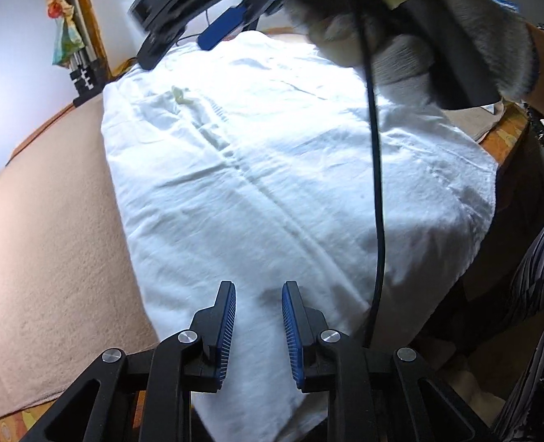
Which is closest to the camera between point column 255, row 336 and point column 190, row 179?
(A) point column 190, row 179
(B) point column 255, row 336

(B)

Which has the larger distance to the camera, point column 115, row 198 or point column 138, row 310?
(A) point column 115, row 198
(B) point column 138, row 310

(A)

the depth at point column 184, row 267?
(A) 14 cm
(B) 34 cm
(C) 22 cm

(A)

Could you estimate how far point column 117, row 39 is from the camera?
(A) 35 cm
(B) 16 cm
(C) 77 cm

(A)

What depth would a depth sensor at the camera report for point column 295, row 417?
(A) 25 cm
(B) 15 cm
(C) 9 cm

(C)

